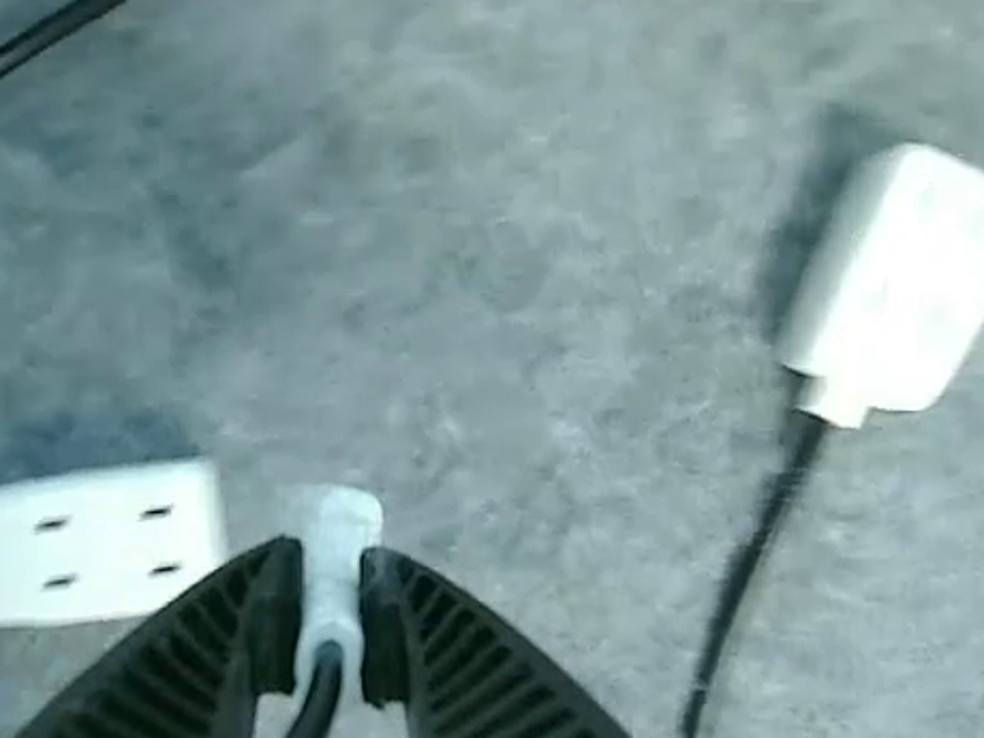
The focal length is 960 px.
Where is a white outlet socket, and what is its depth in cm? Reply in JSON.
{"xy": [88, 540], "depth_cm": 19.6}
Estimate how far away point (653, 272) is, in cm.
21.0
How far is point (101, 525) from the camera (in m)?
0.197
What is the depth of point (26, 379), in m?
0.212
